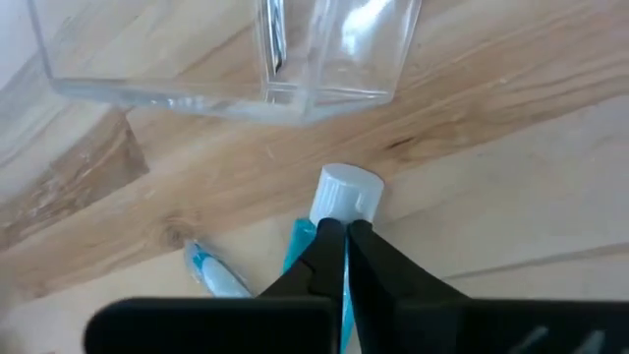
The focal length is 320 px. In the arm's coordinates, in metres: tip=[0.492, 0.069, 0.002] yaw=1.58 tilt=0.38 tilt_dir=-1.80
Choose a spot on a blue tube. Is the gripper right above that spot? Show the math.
Blue tube: at (300, 239)
Spot straight below the gripper: (352, 220)
Offset right in the image ≈ -0.019 m
Offset up in the image ≈ -0.009 m
Image right, in the arm's axes = (cos(yaw), sin(yaw)) = (cos(1.58), sin(1.58)) = (-0.009, 1.000)
Image up, in the arm's axes = (-sin(yaw), cos(yaw)) = (-1.000, -0.009)
Move = offset right × image right + offset up × image up = -0.019 × (-0.009, 1.000) + (-0.009) × (-1.000, -0.009) = (0.009, -0.019) m
New position = tip + move = (0.492, 0.069) + (0.009, -0.019) = (0.501, 0.050) m
Distance to move = √(0.009² + (-0.019)²) = 0.021 m
Lined up (within 0.02 m)? 0.021 ≥ 0.02, so no
